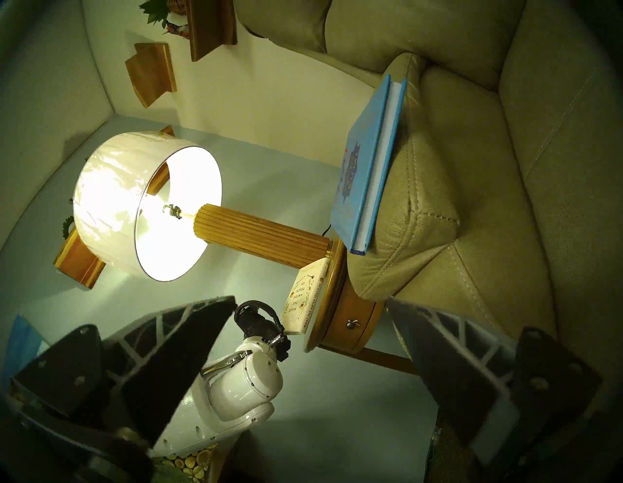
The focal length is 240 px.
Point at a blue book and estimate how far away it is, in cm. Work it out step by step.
Pixel: (365, 169)
Opposite edges: (346, 248), (385, 75)
Span in the image = √((385 - 346)² + (248 - 75)²) = 177 px
Physical span ≈ 15.9 cm
Distance from the camera = focal length × physical span / span in the image = 240 × 15.9 / 177 = 21.6 cm
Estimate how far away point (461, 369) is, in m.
0.06
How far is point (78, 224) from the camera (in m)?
0.57
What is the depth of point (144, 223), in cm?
100.1
